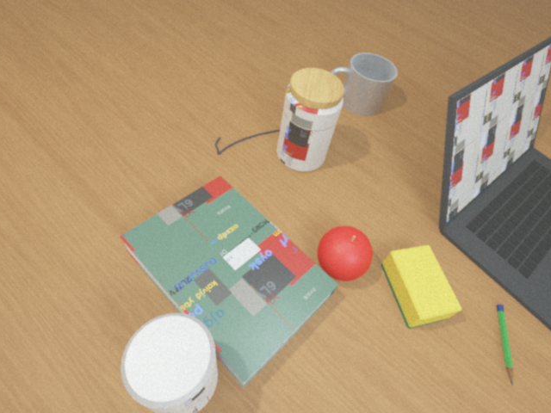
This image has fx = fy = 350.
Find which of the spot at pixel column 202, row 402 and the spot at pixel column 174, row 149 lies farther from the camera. In terms of distance to the camera, between the spot at pixel column 202, row 402 and the spot at pixel column 174, row 149 the larger belongs to the spot at pixel column 174, row 149.
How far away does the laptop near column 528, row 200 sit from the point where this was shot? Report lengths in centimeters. From where the picture was taken, the laptop near column 528, row 200 is about 57.9 cm away.
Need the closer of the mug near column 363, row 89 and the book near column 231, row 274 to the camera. Between the mug near column 363, row 89 and the book near column 231, row 274, the one more in the foreground is the book.
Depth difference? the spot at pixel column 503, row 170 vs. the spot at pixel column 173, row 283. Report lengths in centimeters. Along the optical axis, the spot at pixel column 503, row 170 is offset behind the spot at pixel column 173, row 283 by 19.7 cm.
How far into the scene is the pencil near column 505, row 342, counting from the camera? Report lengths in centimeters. The pencil near column 505, row 342 has a depth from the camera of 43.4 cm.
